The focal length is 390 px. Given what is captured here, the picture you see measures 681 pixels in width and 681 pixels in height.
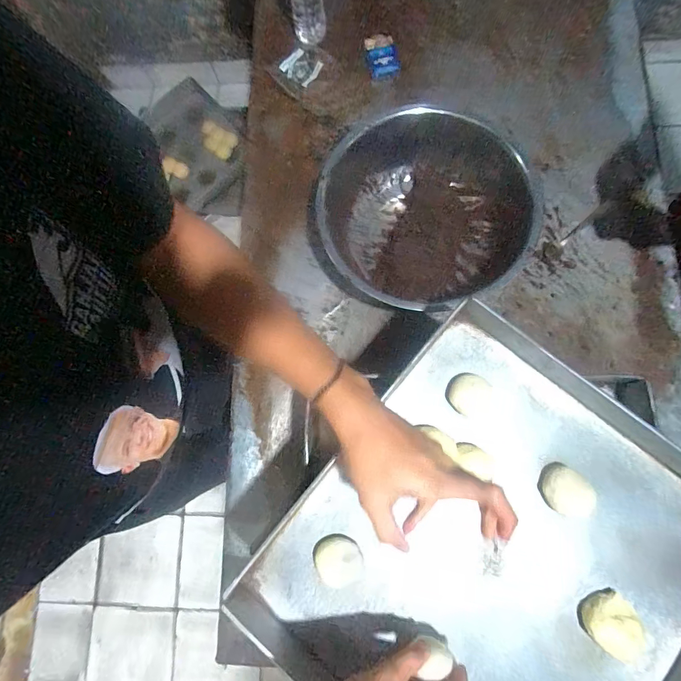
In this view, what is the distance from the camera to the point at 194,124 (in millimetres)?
1589

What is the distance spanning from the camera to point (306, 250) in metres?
0.751

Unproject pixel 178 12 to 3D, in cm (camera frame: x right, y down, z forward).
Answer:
(-64.4, -130.6, 155.0)

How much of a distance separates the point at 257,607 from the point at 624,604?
1.403 ft

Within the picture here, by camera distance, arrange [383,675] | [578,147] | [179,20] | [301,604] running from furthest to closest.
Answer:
[179,20] > [578,147] > [301,604] > [383,675]

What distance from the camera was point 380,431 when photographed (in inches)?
13.36

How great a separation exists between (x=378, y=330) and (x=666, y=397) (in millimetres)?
506

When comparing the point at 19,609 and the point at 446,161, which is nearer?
the point at 446,161

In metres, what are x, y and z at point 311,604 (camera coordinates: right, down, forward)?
(-0.035, 0.323, 0.477)

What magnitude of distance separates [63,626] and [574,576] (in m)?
1.636

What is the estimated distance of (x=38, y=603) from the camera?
1327 mm

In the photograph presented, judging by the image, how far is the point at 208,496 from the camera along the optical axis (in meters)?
1.384

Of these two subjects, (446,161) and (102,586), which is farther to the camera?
(102,586)

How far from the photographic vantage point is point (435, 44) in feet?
3.253

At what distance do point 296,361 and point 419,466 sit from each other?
0.460 feet

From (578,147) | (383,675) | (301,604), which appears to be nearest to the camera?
(383,675)

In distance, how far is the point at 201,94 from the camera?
5.464 ft

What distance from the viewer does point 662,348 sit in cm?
69.0

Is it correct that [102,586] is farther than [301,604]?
Yes

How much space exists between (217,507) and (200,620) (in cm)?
36.7

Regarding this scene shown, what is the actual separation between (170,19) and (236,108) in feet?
1.383

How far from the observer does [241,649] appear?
24.50 inches

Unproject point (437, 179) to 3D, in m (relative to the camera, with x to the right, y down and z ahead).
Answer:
(0.187, -0.312, 0.753)
